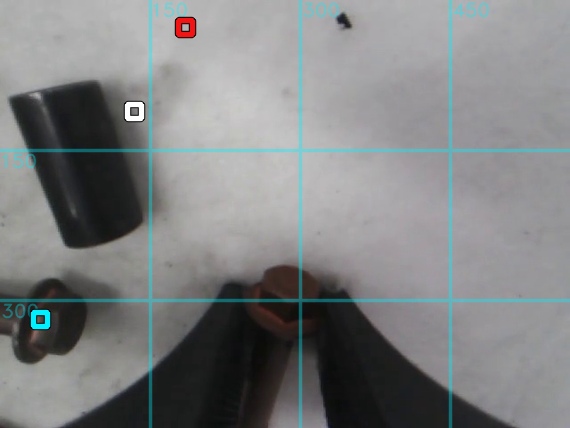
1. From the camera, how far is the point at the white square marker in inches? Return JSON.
{"result_in": 4}
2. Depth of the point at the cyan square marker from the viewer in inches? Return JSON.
{"result_in": 4}
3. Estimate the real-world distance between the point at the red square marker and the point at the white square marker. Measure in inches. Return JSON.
{"result_in": 1}
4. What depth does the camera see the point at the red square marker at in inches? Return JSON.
{"result_in": 4}
